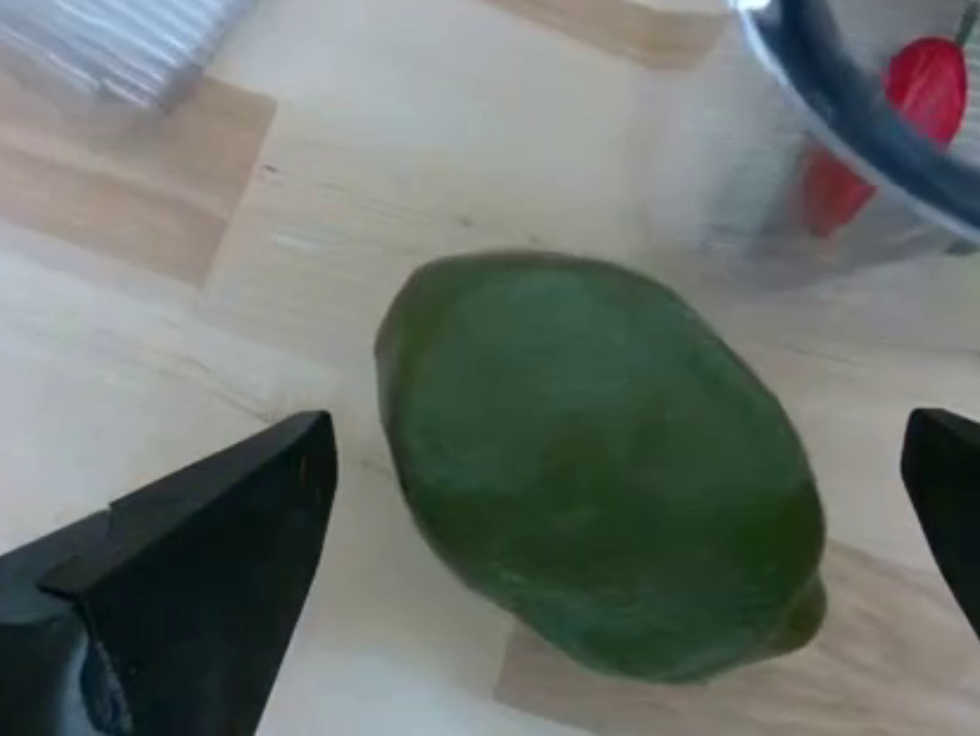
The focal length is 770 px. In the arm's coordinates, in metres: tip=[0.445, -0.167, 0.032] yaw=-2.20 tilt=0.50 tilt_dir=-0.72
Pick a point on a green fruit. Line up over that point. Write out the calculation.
Green fruit: at (601, 464)
Where the gripper would land: (622, 451)
Error right in the image ≈ -0.004 m
Error up in the image ≈ -0.002 m
Image right, in the arm's axes = (cos(yaw), sin(yaw)) = (cos(-2.20), sin(-2.20)) = (-0.589, -0.808)
Image up, in the arm's axes = (-sin(yaw), cos(yaw)) = (0.808, -0.589)
Move = error right × image right + error up × image up = -0.004 × (-0.589, -0.808) + (-0.002) × (0.808, -0.589) = (0.001, 0.004) m
New position = tip + move = (0.445, -0.167) + (0.001, 0.004) = (0.446, -0.163) m
Distance to move = √(0.001² + 0.004²) = 0.004 m
Lined up before moving (within 0.02 m)? 0.004 < 0.02, so yes
